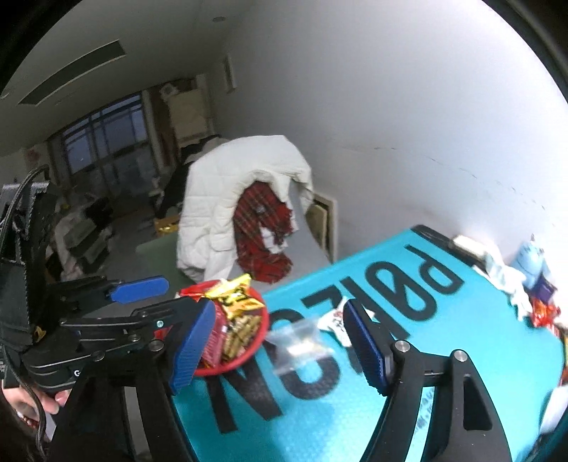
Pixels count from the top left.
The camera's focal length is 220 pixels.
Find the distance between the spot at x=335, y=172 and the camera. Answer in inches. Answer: The picture puts the spot at x=335, y=172 at a depth of 35 in.
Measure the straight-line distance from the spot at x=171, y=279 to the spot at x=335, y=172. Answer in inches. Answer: The spot at x=171, y=279 and the spot at x=335, y=172 are 37 in apart.
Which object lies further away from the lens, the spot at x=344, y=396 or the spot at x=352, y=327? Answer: In this photo, of the spot at x=344, y=396 and the spot at x=352, y=327, the more distant one is the spot at x=344, y=396.
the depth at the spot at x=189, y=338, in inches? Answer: Measured from the camera, the spot at x=189, y=338 is 3 in away.
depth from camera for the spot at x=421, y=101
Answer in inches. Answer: The spot at x=421, y=101 appears at a camera distance of 16 in.
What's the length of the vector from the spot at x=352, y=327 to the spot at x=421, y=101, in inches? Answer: A string stretched from the spot at x=352, y=327 to the spot at x=421, y=101 would measure 24 in.
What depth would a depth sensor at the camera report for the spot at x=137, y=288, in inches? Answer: In camera coordinates, the spot at x=137, y=288 has a depth of 6 in.
